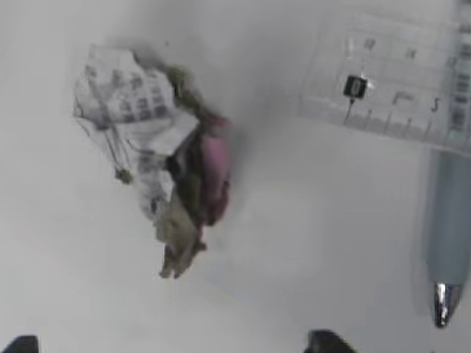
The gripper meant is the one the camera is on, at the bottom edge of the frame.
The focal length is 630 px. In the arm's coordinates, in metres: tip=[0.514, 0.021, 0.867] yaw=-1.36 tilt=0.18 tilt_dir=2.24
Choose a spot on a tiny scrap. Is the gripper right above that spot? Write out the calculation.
Tiny scrap: pixel (144, 114)
Spot straight below the gripper: (191, 247)
Error right in the picture ≈ -0.017 m
Error up in the picture ≈ 0.022 m
Picture right, in the arm's axes = (cos(yaw), sin(yaw)) = (cos(-1.36), sin(-1.36)) = (0.209, -0.978)
Picture up, in the arm's axes = (-sin(yaw), cos(yaw)) = (0.978, 0.209)
Move = error right × picture right + error up × picture up = -0.017 × (0.209, -0.978) + 0.022 × (0.978, 0.209) = (0.018, 0.021) m
Target = tip + move = (0.514, 0.021) + (0.018, 0.021) = (0.532, 0.042) m
Distance to move = √(0.018² + 0.021²) = 0.028 m
Lined up (within 0.02 m)? 0.028 ≥ 0.02, so no
